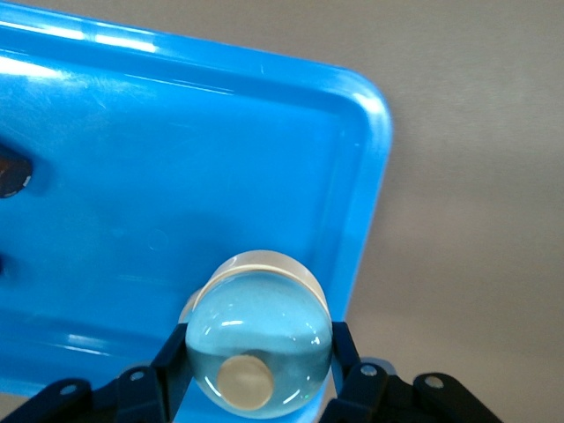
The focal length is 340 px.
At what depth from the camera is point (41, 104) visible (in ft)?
0.729

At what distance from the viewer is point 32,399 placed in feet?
0.329

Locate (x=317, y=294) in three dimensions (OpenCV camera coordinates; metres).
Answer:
(0.014, 0.033, 0.138)

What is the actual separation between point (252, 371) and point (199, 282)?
0.488 ft

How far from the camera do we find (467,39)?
0.206m

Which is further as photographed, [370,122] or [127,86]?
[127,86]

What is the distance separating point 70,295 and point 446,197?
0.288 metres

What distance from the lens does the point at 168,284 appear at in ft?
0.835

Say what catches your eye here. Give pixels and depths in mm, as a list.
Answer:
- bell (260, 344): 118 mm

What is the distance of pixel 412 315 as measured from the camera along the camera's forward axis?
25.9 cm

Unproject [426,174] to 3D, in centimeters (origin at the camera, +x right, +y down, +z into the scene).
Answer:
(9.6, -2.6, 22.9)

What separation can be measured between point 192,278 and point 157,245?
0.116ft

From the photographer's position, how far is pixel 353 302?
25.7 centimetres

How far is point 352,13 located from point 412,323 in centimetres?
22.1

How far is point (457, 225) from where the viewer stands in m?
0.238

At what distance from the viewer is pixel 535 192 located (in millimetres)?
230

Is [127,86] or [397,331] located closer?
[127,86]

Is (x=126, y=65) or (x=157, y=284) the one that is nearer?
(x=126, y=65)
